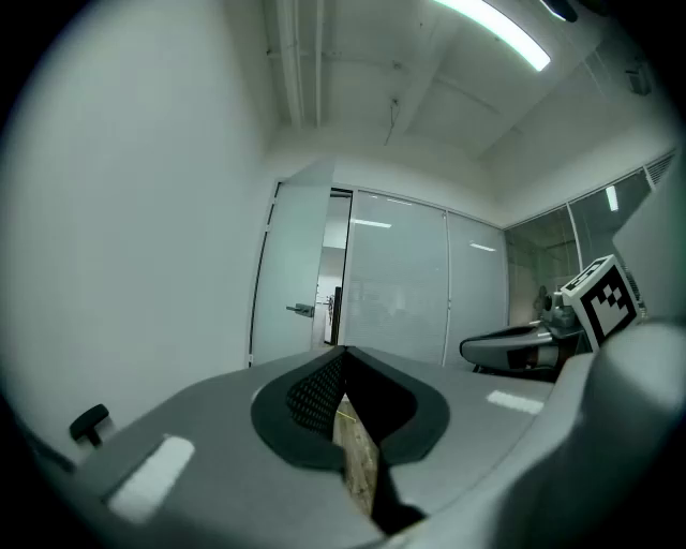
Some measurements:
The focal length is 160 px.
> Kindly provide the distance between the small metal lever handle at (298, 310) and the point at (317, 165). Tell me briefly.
About 1.21 m apart.
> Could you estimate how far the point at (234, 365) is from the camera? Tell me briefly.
Looks like 1.29 m.
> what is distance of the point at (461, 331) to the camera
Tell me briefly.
It's about 1.61 m away.
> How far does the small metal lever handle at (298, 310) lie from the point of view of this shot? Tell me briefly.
It's 1.03 m away.
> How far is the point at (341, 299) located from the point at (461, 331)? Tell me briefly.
I'd say 1.49 m.
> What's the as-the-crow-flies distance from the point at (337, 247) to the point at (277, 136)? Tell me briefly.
Approximately 1.74 m.
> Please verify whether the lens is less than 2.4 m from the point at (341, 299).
Yes.
